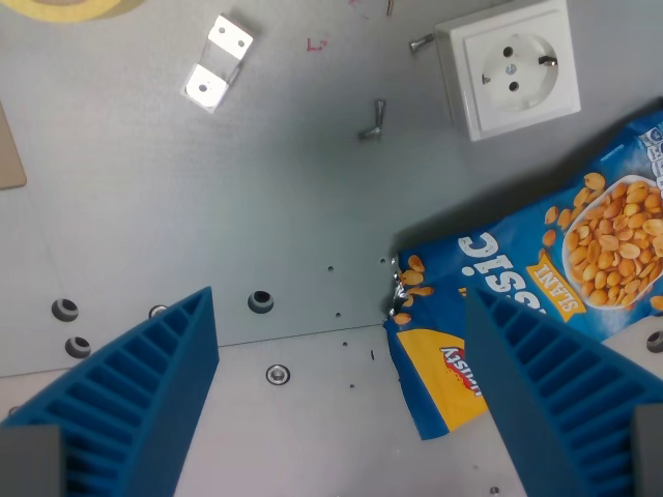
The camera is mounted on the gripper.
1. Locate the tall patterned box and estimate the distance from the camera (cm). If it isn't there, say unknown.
unknown
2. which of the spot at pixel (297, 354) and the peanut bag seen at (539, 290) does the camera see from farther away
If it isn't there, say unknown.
The spot at pixel (297, 354).
